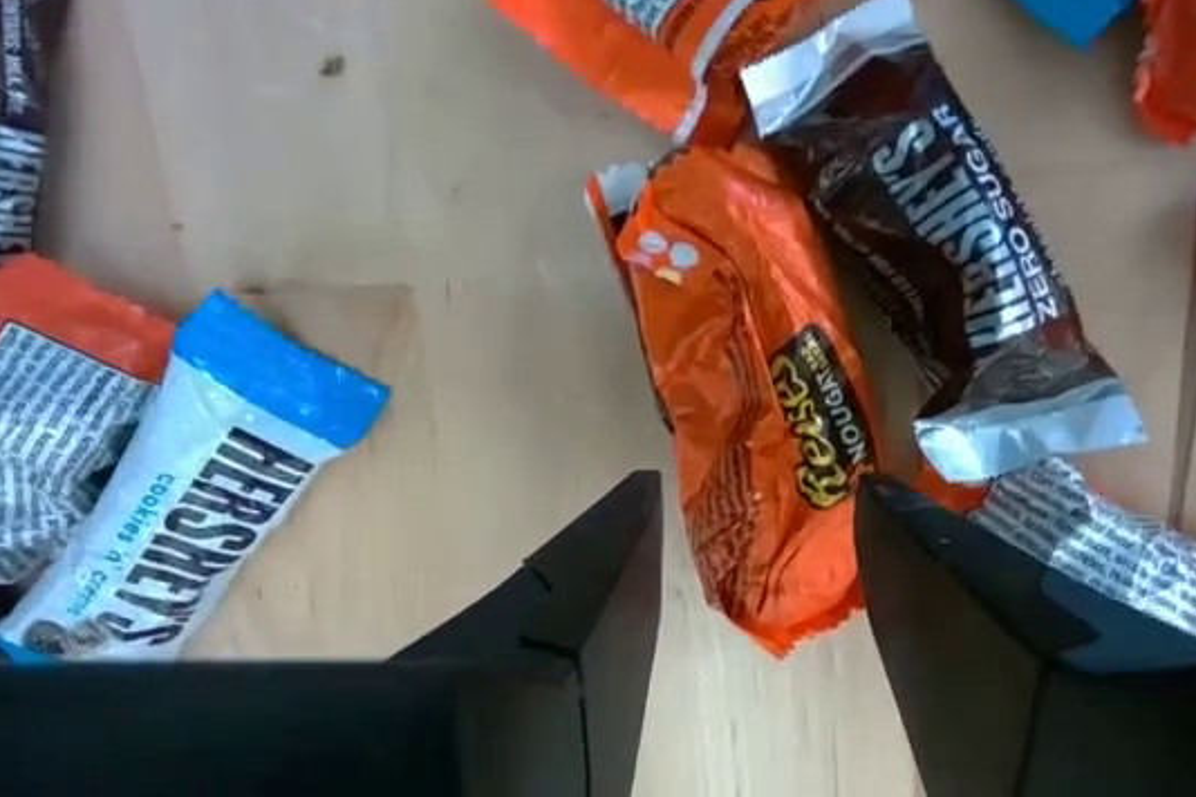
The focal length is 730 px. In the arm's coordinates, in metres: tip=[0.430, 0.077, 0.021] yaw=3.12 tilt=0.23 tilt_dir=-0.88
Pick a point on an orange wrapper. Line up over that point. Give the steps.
Orange wrapper: at (753, 361)
Going straight down, the gripper lands at: (780, 502)
Offset right in the picture: about -0.005 m
Offset up in the picture: about 0.023 m
Picture right, in the arm's axes = (cos(yaw), sin(yaw)) = (cos(3.12), sin(3.12)) = (-1.000, 0.022)
Picture up, in the arm's axes = (-sin(yaw), cos(yaw)) = (-0.022, -1.000)
Move = offset right * picture right + offset up * picture up = -0.005 * (-1.000, 0.022) + 0.023 * (-0.022, -1.000) = (0.004, -0.023) m
Goal = tip + move = (0.430, 0.077) + (0.004, -0.023) = (0.434, 0.054) m
Distance to move = sqrt(0.004^2 + (-0.023)^2) = 0.023 m
Lined up already (within 0.02 m)? 0.023 >= 0.02, so no
